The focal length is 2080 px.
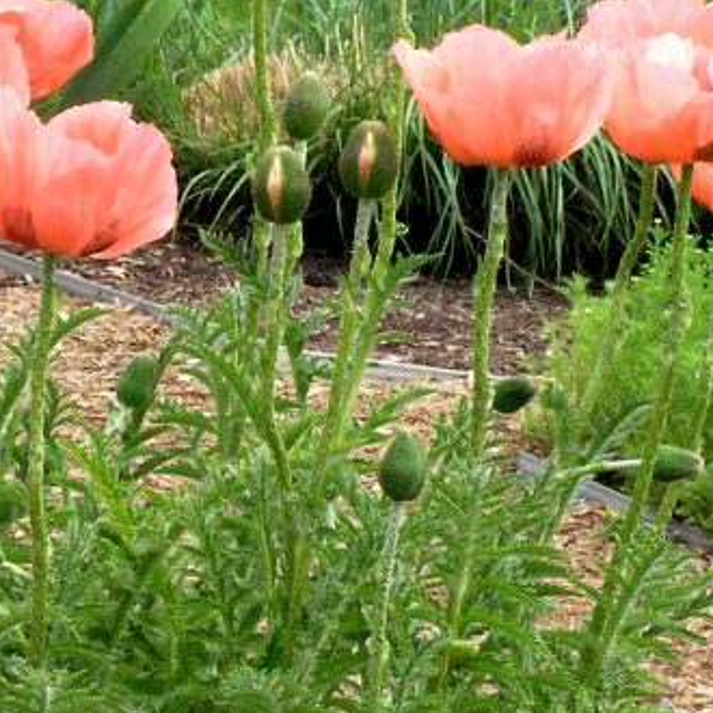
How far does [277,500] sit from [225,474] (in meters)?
0.07

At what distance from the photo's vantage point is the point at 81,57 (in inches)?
70.1

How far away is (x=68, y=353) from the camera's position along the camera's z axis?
493 centimetres

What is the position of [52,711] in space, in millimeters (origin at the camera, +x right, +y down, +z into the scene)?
(-221, 259, 1502)

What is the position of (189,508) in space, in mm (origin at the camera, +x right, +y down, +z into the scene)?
(-144, 131, 1782)

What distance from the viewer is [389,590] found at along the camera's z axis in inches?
64.8

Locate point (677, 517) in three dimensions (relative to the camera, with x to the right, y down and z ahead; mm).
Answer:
(660, 332, 4315)

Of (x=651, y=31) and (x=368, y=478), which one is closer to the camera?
(x=651, y=31)

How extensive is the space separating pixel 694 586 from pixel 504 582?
0.69ft

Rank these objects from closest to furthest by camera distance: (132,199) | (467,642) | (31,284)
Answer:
(132,199), (467,642), (31,284)

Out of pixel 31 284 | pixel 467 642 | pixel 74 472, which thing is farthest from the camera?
pixel 31 284

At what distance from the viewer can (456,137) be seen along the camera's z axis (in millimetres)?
1684

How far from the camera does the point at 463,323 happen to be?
562 centimetres

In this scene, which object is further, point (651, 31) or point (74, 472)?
point (74, 472)

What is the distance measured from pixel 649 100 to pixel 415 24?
4.72 metres

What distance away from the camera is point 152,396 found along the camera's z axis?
199 centimetres

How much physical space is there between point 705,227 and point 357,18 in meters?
1.21

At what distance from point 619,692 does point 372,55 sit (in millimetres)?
4319

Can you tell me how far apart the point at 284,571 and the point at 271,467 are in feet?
0.32

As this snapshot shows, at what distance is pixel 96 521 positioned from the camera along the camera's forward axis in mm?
1816

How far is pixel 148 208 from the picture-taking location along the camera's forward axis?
1528 mm

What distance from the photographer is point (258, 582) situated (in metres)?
1.88

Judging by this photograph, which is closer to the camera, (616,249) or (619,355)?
(619,355)
